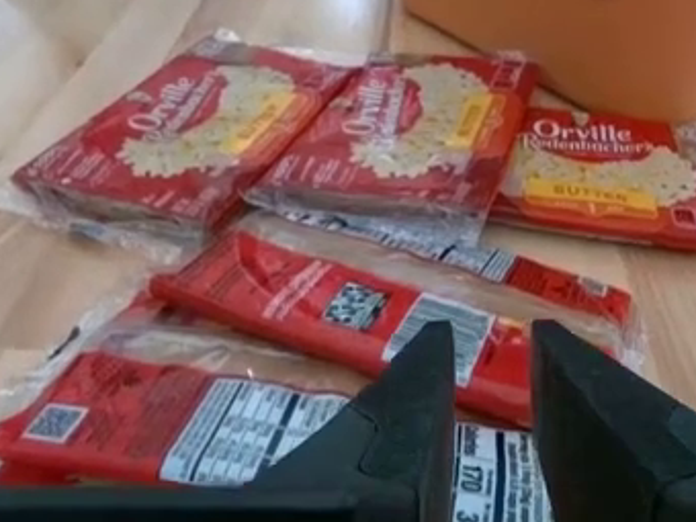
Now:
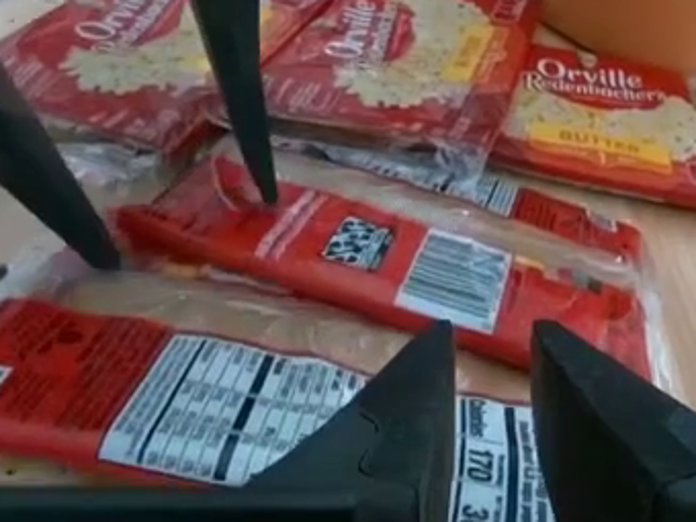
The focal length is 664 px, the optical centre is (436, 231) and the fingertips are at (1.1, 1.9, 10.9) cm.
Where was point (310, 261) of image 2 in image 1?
[310, 322]
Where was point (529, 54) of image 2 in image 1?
[525, 117]
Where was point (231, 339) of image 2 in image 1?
[263, 381]
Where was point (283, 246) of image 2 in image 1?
[287, 309]
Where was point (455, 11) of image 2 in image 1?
[458, 82]
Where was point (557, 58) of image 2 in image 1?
[553, 118]
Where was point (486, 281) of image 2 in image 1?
[467, 339]
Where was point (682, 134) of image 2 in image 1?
[668, 181]
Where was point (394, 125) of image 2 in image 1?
[403, 194]
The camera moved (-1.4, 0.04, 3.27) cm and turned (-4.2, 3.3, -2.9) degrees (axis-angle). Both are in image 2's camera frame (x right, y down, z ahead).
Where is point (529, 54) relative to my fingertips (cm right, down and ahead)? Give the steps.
Same point in image 1: (525, 117)
Lens distortion: small
With the camera's turn undone = (525, 117) rotated by (4.2, -3.3, 2.9) degrees = (494, 71)
Shift in x = 494 - 529 = -35 px
Pixels from centre = 494 - 436 = 58 px
Depth = (focal length × move right - pixels from centre × move ahead) / shift = (664 × (-1.4) - 58 × 3.27) / (-35) = (-929.6 - 189.66) / (-35) = -1119.26 / (-35) = 32.0 cm
Right of the camera = (x - centre x) × depth / focal length = (529 - 436) × 32.0 / 664 = 4.5 cm
Down from the camera = (y - centre y) × depth / focal length = (54 - 231) × 32.0 / 664 = -8.5 cm
From the fingertips = (right, down, depth) - fingertips = (4.5, -8.5, 32.0) - (1.1, 1.9, 10.9) = (3.4, -10.4, 21.1) cm
Between the fingers? no
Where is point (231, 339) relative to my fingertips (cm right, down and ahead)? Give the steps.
Same point in image 1: (263, 381)
Lens distortion: small
With the camera's turn undone = (263, 381) rotated by (4.2, -3.3, 2.9) degrees = (218, 323)
Shift in y = 323 - 339 = -16 px
Pixels from centre = 323 - 231 = 92 px
Depth = (focal length × move down - pixels from centre × move ahead) / shift = (664 × 0.04 - 92 × 3.27) / (-16) = (26.56 - 300.84) / (-16) = -274.28 / (-16) = 17.1 cm
Right of the camera = (x - centre x) × depth / focal length = (231 - 436) × 17.1 / 664 = -5.3 cm
Down from the camera = (y - centre y) × depth / focal length = (339 - 231) × 17.1 / 664 = 2.8 cm
From the fingertips = (right, down, depth) - fingertips = (-5.3, 2.8, 17.1) - (1.1, 1.9, 10.9) = (-6.4, 0.9, 6.2) cm
Between the fingers? no
